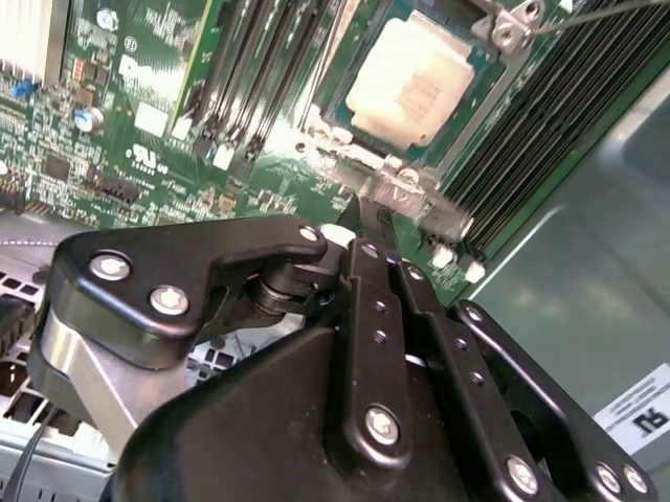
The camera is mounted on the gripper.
Question: Which object lies further away from the lens, the cpu at column 410, row 78 or the point at column 201, row 322? Answer in a sentence.
Answer: I think the cpu at column 410, row 78.

Question: Tell me how far into the scene the point at column 205, row 202 sits, measured from the camera. Answer in a sentence.
Answer: Its depth is about 21 centimetres.

Question: Tell me how far into the scene the point at column 456, row 183 sits, measured from the camera. Tell me briefly.
Answer: Maybe 20 centimetres.

Question: Pick the nearer of the point at column 391, row 17 and the point at column 110, row 186. Answer in a sentence.
Answer: The point at column 391, row 17 is closest.

Question: How far away from the viewer does the point at column 493, row 370 sit? Tell me briefly.
Answer: 11 centimetres from the camera.

Question: distance the cpu at column 410, row 78 and the point at column 110, row 186
Tell me briefly.
Answer: Best guess: 15 centimetres.

Question: Find the depth of the point at column 35, row 63. Tell me briefly.
Answer: About 17 centimetres.

